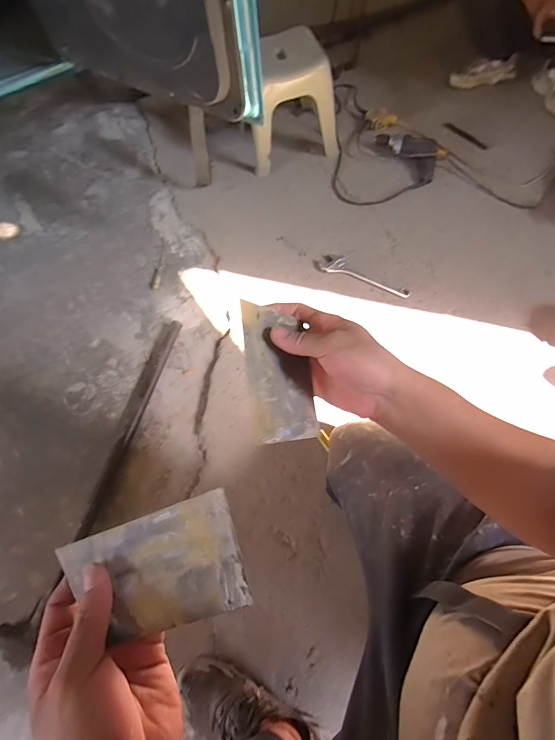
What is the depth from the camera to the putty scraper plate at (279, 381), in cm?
37.0
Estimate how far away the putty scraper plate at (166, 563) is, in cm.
25.5
